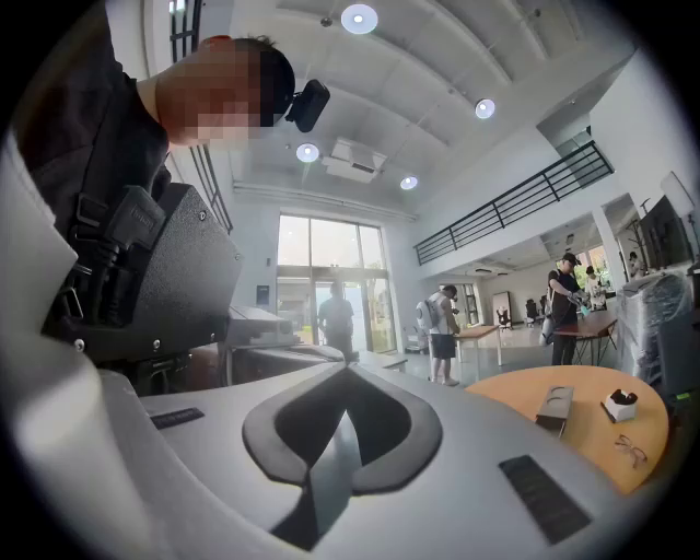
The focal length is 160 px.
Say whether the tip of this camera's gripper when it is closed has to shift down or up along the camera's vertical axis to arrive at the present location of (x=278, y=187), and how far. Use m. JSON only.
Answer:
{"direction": "up", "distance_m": 2.859}

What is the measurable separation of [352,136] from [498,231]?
5.301 metres

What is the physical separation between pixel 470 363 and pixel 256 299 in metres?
5.861

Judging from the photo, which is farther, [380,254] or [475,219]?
[380,254]

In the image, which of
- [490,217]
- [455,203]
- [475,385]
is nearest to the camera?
[475,385]

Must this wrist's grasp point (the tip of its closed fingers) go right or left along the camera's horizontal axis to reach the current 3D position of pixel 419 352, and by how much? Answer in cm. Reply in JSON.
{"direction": "right", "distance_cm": 241.4}

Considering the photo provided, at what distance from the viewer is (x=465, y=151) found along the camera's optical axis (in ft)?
13.987

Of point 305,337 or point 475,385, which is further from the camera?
point 305,337

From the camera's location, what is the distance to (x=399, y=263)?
6.499 meters

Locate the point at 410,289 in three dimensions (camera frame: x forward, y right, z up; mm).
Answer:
(6382, 2433, -491)

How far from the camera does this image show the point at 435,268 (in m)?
5.963

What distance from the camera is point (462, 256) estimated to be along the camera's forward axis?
4935 millimetres

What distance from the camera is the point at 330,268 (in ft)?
18.160

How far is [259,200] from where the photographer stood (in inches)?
186.38

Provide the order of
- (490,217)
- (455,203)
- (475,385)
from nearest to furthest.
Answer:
(475,385) → (490,217) → (455,203)

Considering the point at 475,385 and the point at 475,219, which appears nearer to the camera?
the point at 475,385

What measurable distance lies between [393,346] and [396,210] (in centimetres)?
544.9

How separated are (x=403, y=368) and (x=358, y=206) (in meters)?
5.555

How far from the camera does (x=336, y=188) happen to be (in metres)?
5.695

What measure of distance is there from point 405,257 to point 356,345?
400.1 cm

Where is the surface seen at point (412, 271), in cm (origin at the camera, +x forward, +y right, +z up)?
(663.2, 262.3, 22.3)

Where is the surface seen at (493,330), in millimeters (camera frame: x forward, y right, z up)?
(2530, 2807, -1053)

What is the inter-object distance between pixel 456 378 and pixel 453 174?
255.19 inches

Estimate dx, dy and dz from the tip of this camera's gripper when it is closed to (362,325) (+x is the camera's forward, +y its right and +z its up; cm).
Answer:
(551.0, 44.0, -164.0)

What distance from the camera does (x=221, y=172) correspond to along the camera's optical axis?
9.797 ft

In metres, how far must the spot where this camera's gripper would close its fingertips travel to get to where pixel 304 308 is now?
5.069

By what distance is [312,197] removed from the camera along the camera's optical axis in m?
5.221
